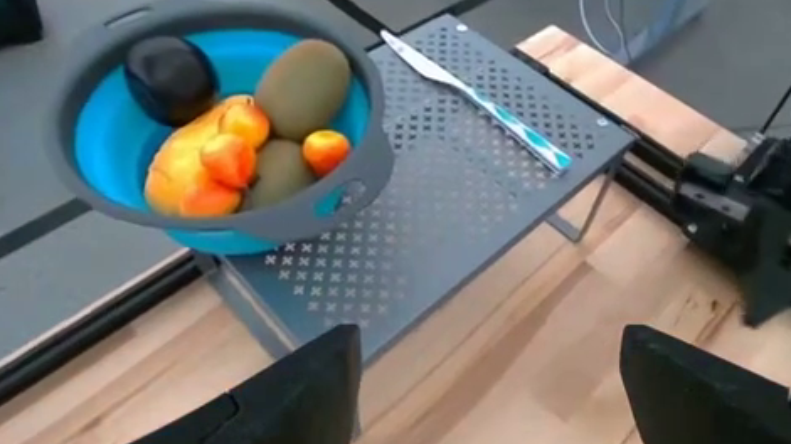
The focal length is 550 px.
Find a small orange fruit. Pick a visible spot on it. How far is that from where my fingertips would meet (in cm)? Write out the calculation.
Where the fingertips would meet: pixel (496, 354), depth ≈ 11.0 cm
Small orange fruit: pixel (327, 145), depth ≈ 34.3 cm
Forward = object depth − fingertip depth = 34.3 − 11.0 = 23.3 cm
Right of the fingertips ≈ -8.4 cm
Down from the fingertips ≈ -9.1 cm
Total distance = √(forward² + right² + down²) = √(23.3² + (-8.4)² + (-9.1)²) = 26.4 cm
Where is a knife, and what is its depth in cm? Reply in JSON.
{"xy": [536, 143], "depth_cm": 43.9}
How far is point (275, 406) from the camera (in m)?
0.071
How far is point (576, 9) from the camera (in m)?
2.288
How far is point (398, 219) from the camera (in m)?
0.395
